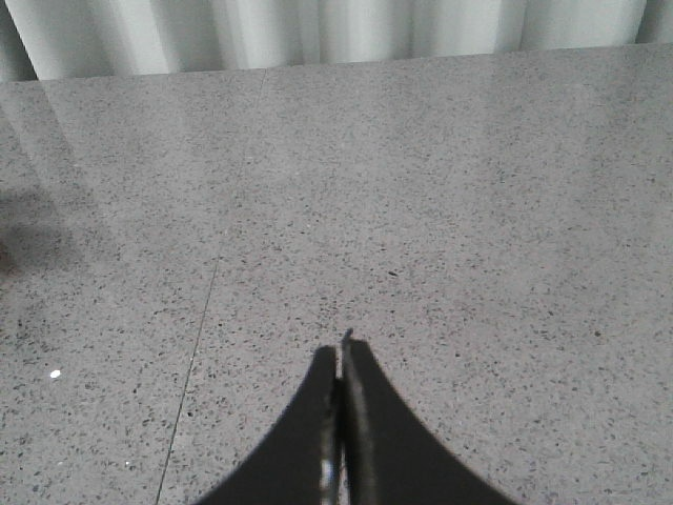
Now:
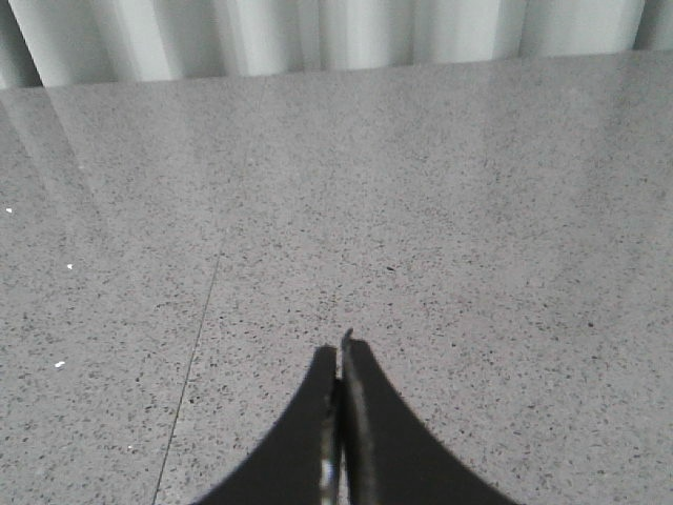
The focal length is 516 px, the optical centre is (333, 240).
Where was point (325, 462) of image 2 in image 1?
on the gripper
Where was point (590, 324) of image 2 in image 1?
[597, 333]
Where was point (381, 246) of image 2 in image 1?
[382, 250]
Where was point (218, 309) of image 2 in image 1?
[216, 316]
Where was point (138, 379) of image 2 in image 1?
[135, 390]
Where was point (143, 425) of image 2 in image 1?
[140, 440]
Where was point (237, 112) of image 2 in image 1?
[235, 107]
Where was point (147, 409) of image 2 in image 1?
[145, 423]
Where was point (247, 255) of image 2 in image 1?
[246, 258]
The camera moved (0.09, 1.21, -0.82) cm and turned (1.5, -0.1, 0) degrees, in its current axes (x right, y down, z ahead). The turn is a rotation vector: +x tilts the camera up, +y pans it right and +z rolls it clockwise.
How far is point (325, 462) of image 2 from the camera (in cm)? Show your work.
In image 1: it moves with the camera, so can't triangulate
Estimated depth ≈ 7.2 cm
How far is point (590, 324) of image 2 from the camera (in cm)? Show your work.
In image 1: (597, 333)
Lens distortion: small
Corrected for the turn = (597, 333) rotated by (-1.5, 0.1, 0) degrees = (599, 347)
Parallax in y = 347 − 324 = 23 px
Pixels from centre = 347 − 240 = 107 px
Depth = (focal length × move down − pixels from centre × move ahead) ÷ parallax = (516 × 1.21 − 107 × (-0.82)) ÷ 23 = (624.36 − (-87.74)) ÷ 23 = 712.1 ÷ 23 = 31.0 cm
